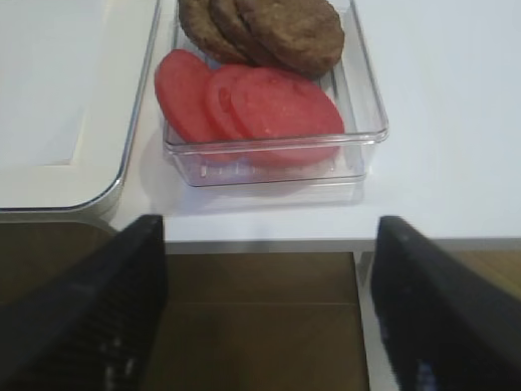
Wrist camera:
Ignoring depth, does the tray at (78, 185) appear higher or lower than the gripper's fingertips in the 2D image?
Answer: Higher.
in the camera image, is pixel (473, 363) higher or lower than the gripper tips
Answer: Lower.
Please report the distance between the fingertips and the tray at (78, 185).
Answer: 23.7 cm.
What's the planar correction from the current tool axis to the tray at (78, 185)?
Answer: 12.5 cm to the left, 7.2 cm down.
